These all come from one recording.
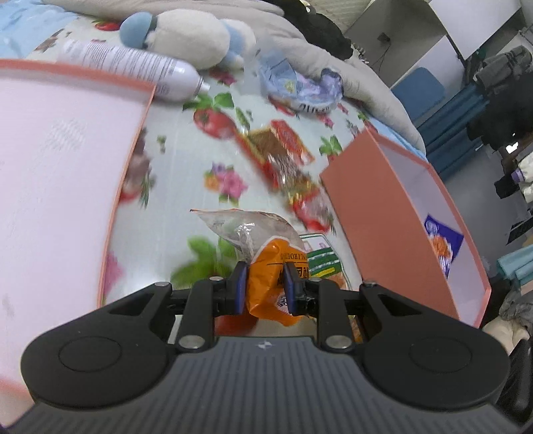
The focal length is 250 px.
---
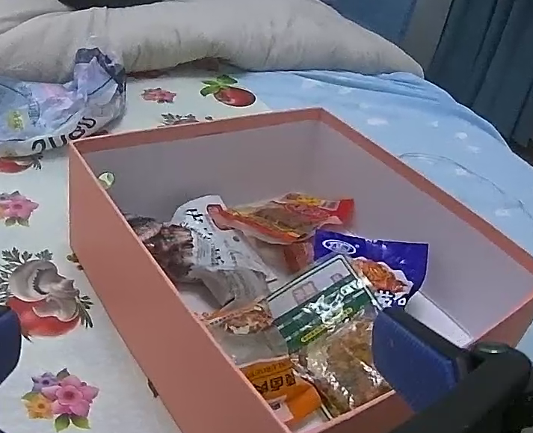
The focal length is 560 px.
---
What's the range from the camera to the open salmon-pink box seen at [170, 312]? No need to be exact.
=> approx. 359 millimeters
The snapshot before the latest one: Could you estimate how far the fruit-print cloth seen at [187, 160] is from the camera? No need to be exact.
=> approx. 282 millimeters
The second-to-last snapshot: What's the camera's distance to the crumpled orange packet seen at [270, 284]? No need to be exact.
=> approx. 136 millimeters
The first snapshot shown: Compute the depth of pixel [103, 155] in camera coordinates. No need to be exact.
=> approx. 220 millimeters
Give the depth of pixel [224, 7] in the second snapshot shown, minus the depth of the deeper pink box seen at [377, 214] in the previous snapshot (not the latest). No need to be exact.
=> 675 millimeters
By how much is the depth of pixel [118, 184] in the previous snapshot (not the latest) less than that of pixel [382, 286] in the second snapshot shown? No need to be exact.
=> 297 millimeters
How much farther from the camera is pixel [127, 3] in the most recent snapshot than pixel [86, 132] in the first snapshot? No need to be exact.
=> 719 millimeters
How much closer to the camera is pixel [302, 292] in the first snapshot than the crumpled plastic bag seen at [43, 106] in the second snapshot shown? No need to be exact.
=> 579 millimeters
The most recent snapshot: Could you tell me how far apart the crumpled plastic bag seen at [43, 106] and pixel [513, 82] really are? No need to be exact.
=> approx. 2184 millimeters
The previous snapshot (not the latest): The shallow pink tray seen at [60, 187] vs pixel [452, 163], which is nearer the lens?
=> the shallow pink tray seen at [60, 187]
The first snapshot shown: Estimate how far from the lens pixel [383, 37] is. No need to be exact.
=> approx. 1627 millimeters
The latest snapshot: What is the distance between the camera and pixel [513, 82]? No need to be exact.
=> approx. 2291 millimeters
